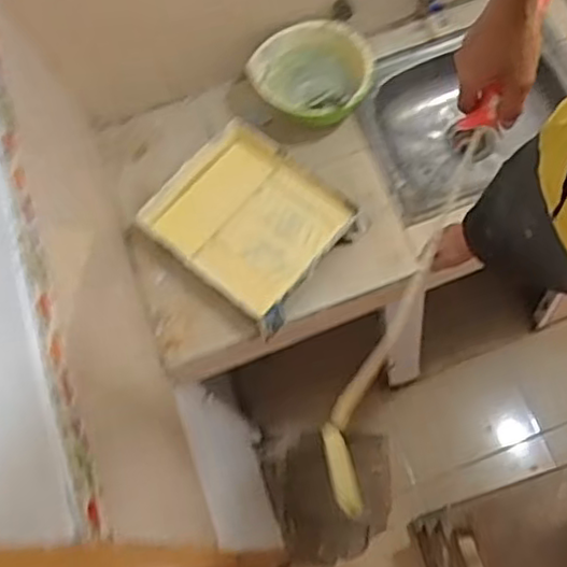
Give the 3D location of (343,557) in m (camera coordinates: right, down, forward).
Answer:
(0.166, 0.720, 1.936)

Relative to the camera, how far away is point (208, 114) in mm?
1530

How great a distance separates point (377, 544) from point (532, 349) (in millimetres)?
738

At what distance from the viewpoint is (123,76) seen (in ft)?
4.591

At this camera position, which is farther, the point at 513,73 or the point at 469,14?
the point at 469,14

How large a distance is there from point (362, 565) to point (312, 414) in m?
0.424

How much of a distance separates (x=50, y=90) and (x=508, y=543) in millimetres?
1145

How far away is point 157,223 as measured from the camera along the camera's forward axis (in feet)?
4.542

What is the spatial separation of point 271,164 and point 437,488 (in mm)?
1119

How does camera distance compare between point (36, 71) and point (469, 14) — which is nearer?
point (36, 71)

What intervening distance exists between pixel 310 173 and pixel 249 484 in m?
0.984

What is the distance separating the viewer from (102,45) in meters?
1.320

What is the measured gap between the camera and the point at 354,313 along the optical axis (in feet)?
4.600

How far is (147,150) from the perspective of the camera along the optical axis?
150.9 cm

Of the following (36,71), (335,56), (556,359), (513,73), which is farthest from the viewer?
(556,359)

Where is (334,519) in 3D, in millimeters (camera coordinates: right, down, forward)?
(147, 646, 2021)

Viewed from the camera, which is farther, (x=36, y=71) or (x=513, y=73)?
(x=36, y=71)

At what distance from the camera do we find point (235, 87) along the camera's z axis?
1526 mm

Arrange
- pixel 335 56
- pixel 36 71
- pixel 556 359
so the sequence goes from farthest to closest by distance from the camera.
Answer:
1. pixel 556 359
2. pixel 335 56
3. pixel 36 71

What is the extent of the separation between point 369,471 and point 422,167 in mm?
865

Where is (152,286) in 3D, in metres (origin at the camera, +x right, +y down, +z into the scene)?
(-0.249, 0.002, 1.414)

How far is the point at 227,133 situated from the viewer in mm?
1408

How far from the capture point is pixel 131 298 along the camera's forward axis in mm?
1471
